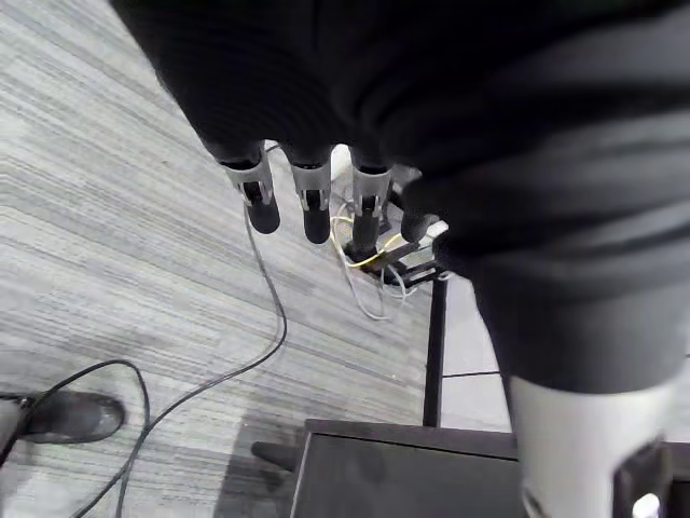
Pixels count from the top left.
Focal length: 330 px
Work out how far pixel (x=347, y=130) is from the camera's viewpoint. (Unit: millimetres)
77 mm
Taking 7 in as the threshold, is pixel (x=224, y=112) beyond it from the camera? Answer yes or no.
No
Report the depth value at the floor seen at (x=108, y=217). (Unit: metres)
0.542 m
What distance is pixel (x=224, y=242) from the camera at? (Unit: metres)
0.650 m
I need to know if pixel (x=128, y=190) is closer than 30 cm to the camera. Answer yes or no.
No
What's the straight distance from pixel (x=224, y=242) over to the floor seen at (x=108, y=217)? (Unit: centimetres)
19.1 cm
